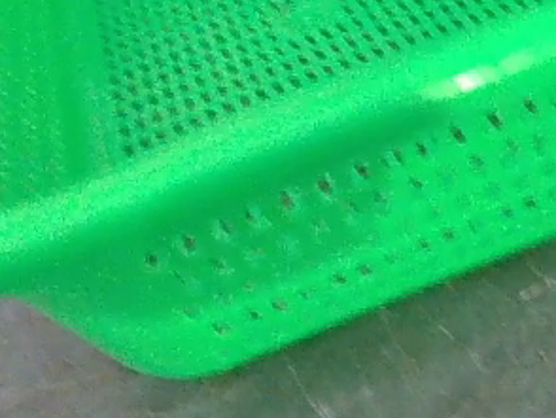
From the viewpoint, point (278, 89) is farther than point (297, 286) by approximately 11.6 centimeters.
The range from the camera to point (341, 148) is 11.5 centimeters.
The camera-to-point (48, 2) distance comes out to 34.0 centimeters.
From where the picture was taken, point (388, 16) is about 30.0 centimeters away.
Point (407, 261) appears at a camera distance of 17.9 centimeters.
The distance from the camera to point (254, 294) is 16.8 centimeters.
